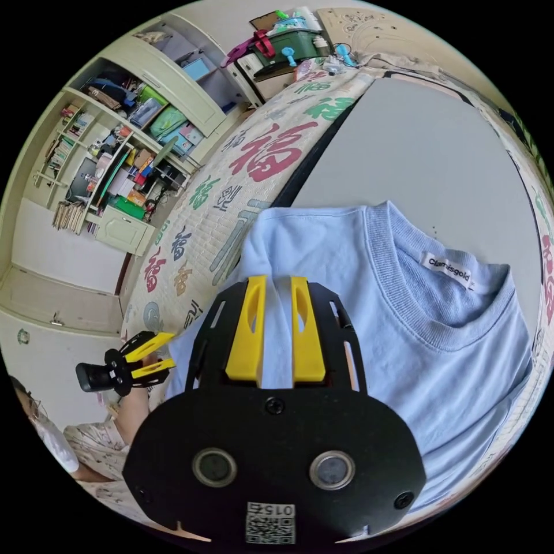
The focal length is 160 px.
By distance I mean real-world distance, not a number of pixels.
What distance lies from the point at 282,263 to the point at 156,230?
2.211 metres

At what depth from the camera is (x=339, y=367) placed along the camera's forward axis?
62mm

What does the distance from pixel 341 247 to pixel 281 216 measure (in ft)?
0.279

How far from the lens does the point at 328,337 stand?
74 mm

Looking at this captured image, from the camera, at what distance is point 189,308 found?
28.4 cm

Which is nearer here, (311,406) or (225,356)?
(311,406)

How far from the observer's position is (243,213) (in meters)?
0.278

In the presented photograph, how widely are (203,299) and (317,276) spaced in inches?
7.89

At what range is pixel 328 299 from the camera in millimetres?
97

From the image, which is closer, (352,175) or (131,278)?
(352,175)

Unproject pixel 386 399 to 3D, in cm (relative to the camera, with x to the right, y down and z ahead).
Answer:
(10.8, 11.7, 11.5)

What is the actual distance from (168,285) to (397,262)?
0.440 m

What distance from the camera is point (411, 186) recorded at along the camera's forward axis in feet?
0.492

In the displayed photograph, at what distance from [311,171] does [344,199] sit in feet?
0.313

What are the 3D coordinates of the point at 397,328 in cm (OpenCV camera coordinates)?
(11.6, 4.5, 13.0)

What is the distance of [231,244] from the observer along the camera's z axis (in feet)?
0.885

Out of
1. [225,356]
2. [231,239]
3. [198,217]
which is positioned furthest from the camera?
[198,217]

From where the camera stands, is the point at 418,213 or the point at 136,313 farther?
the point at 136,313

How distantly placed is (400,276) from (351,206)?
0.093m

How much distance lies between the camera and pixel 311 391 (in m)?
0.048

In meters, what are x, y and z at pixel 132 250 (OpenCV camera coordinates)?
(-1.839, -0.402, 1.554)

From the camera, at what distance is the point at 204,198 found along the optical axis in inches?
14.57

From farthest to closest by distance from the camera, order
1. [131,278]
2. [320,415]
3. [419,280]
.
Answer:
[131,278] → [419,280] → [320,415]
